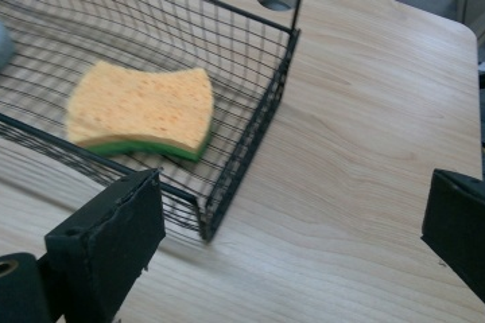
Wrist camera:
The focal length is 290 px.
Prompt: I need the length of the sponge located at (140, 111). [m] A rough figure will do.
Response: Roughly 0.10 m

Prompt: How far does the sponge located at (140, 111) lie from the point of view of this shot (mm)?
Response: Roughly 209 mm

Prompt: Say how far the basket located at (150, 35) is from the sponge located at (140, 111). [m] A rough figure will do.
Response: Roughly 0.12 m

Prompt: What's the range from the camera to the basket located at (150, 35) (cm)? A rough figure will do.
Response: Roughly 29 cm

